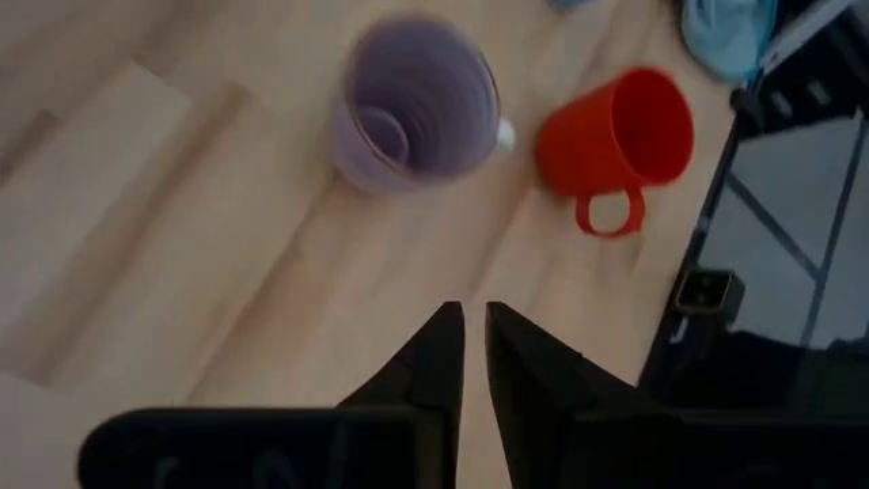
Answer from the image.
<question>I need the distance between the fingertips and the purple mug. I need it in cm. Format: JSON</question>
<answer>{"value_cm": 21.2}</answer>
